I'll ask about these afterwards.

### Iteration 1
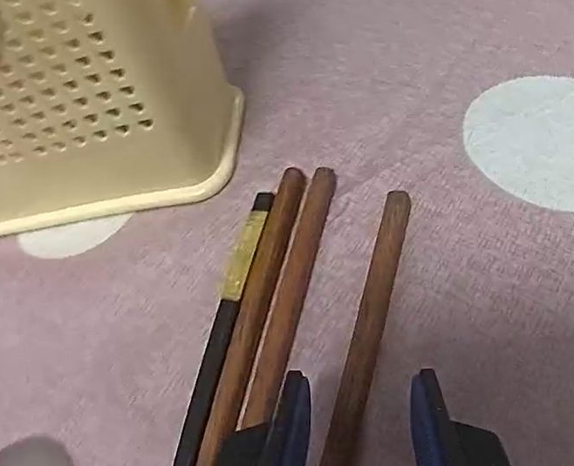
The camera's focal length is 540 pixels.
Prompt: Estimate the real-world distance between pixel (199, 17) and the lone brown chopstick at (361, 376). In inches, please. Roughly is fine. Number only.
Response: 5

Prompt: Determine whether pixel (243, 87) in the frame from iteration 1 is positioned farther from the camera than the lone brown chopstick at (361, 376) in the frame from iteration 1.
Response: Yes


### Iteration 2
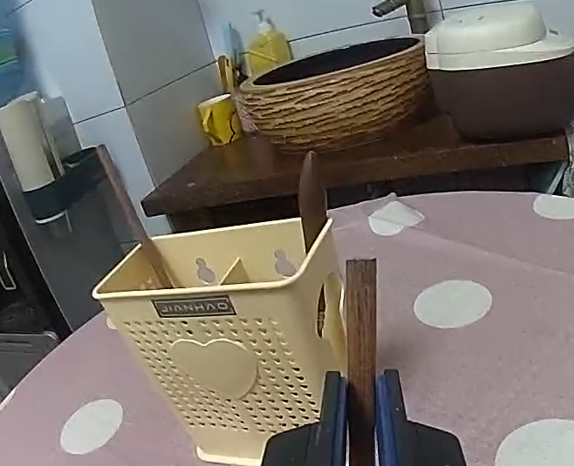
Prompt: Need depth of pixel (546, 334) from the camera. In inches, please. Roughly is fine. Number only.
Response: 15

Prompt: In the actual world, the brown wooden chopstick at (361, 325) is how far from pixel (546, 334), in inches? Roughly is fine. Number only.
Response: 12

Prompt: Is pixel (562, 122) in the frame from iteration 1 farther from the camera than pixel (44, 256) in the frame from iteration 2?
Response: No


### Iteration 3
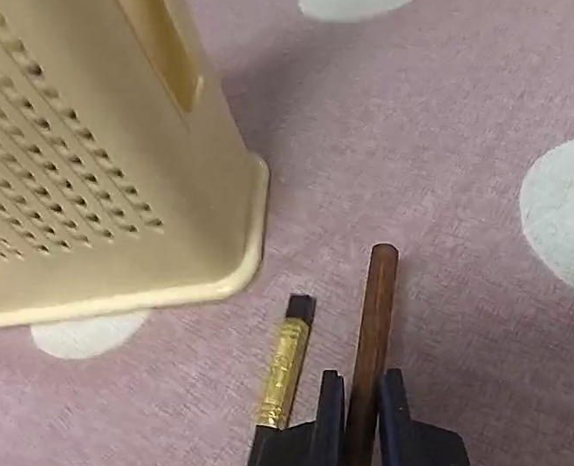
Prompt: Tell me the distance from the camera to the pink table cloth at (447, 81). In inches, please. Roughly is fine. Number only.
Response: 8


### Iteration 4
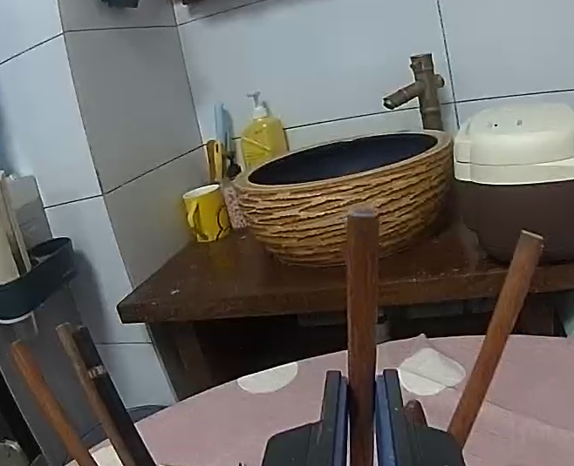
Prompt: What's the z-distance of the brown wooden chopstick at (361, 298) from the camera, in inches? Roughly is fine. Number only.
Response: 4

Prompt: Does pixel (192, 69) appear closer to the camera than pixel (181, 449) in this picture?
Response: No


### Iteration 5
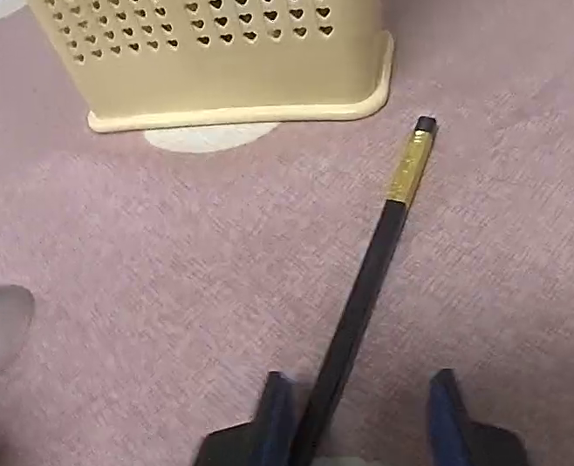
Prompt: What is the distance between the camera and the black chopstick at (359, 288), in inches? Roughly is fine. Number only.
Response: 6

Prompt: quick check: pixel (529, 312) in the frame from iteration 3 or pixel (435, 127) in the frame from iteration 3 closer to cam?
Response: pixel (529, 312) in the frame from iteration 3

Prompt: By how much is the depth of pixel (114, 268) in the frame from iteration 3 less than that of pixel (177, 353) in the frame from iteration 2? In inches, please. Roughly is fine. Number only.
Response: 6

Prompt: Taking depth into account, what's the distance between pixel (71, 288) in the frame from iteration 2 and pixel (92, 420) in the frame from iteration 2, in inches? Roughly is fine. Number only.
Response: 26

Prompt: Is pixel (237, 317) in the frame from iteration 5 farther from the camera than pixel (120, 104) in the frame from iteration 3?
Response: Yes

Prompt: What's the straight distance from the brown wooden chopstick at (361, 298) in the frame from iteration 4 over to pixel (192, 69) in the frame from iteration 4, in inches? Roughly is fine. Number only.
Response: 47

